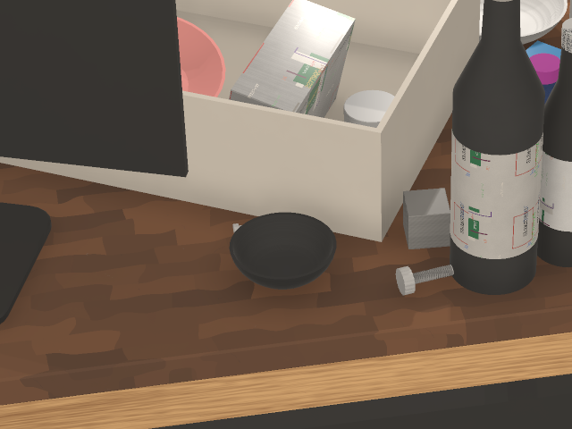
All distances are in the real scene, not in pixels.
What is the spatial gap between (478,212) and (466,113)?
9.6cm

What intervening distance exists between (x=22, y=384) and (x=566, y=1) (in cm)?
71.8

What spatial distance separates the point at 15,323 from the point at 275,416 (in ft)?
1.362

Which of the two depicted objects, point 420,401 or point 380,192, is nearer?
point 420,401

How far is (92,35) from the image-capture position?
1.723 metres

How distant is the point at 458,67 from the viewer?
2.069 metres

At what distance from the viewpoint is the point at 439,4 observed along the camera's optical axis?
2110mm

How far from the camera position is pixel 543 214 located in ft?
6.121

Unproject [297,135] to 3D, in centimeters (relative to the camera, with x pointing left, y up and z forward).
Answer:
(-1.0, 6.9, 188.5)

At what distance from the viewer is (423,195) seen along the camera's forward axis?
1.914 m

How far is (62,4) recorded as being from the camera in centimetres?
171.0

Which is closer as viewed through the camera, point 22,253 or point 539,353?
point 22,253

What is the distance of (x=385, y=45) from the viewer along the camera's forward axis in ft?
7.096

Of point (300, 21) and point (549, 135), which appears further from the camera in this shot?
point (300, 21)

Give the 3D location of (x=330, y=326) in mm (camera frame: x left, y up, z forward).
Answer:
(-38, -96, 1835)

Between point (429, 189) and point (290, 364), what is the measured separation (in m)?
0.248

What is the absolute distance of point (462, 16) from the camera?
2.042m

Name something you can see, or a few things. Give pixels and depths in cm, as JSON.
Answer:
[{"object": "bowl", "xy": [282, 249], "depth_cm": 191.2}, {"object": "cube", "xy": [426, 218], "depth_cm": 189.3}]
